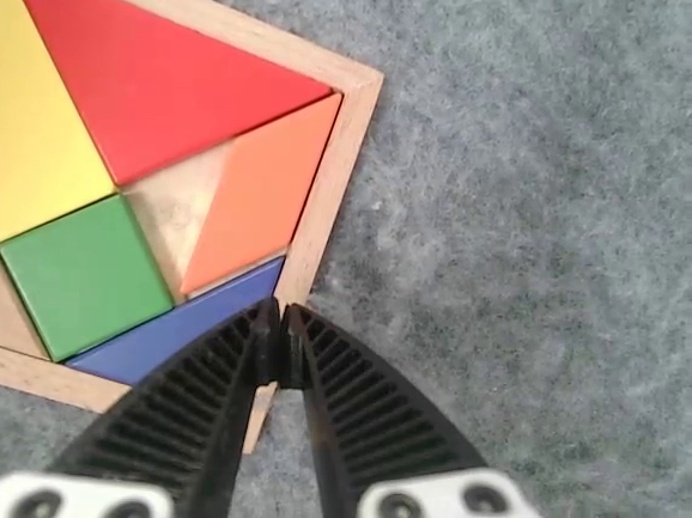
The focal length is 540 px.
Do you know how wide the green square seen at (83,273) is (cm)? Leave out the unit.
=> 3.5
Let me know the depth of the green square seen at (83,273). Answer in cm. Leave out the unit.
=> 15.0
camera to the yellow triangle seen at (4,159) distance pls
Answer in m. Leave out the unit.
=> 0.146
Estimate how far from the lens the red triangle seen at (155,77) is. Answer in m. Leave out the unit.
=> 0.153
